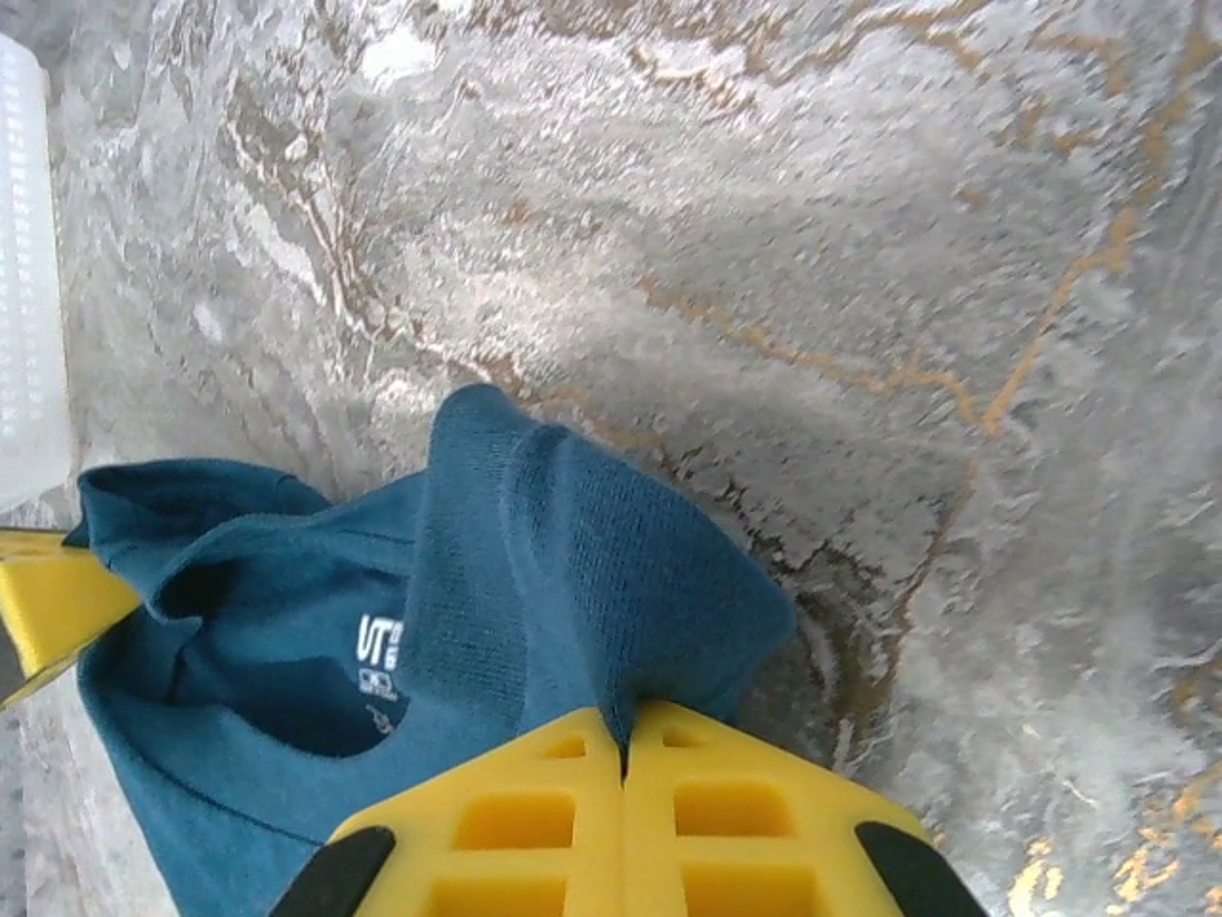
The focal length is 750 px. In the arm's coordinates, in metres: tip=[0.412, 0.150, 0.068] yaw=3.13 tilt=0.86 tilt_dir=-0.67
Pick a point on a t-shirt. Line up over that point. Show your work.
T-shirt: at (319, 654)
Where the gripper would land: (741, 695)
Gap right in the image ≈ -0.133 m
Gap up in the image ≈ -0.013 m, after correcting for the viewing angle (in raw pixels, the point is above the landing spot)
Image right, in the arm's axes = (cos(yaw), sin(yaw)) = (cos(3.13), sin(3.13)) = (-1.000, 0.012)
Image up, in the arm's axes = (-sin(yaw), cos(yaw)) = (-0.012, -1.000)
Move = gap right · image right + gap up · image up = -0.133 · (-1.000, 0.012) + (-0.013) · (-0.012, -1.000) = (0.133, 0.011) m
New position = tip + move = (0.412, 0.150) + (0.133, 0.011) = (0.545, 0.161) m
Length of the move = √(0.133² + 0.011²) = 0.133 m
Already lined up (within 0.02 m)? 0.133 ≥ 0.02, so no
